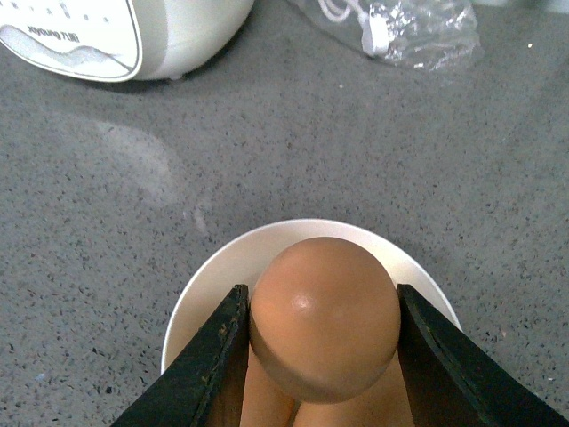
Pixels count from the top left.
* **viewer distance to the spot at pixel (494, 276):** 205 mm
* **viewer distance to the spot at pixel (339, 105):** 299 mm
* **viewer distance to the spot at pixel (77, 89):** 313 mm
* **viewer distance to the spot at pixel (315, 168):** 256 mm
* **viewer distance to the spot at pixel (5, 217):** 232 mm
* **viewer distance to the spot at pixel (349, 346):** 84 mm
